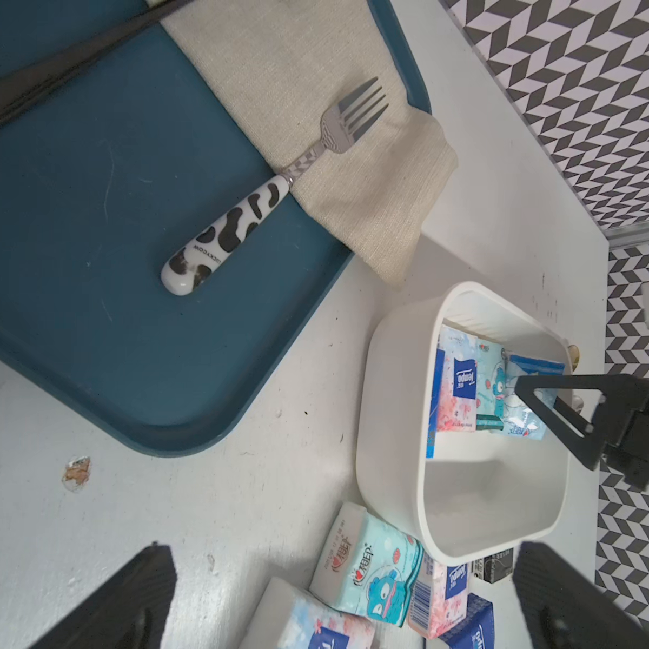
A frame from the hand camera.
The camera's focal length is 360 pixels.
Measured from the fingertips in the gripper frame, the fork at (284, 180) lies two centimetres left, seven centimetres up and fifteen centimetres forward.
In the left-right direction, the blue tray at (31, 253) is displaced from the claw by eleven centimetres left.
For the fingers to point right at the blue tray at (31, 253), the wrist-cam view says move up.
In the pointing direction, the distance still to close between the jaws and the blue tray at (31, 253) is eight centimetres.
